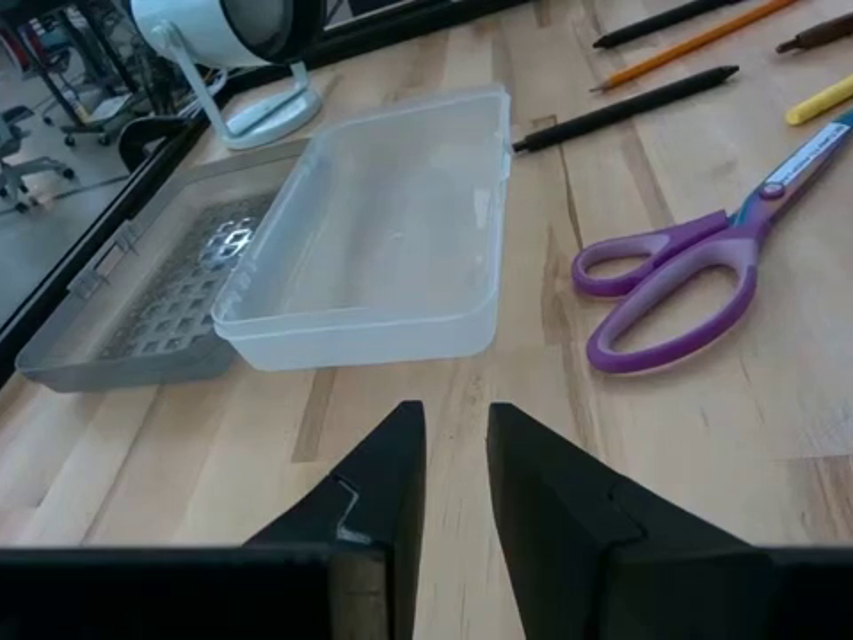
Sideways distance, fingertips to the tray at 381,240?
Left 2.4 cm.

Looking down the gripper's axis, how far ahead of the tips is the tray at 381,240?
24.4 cm.

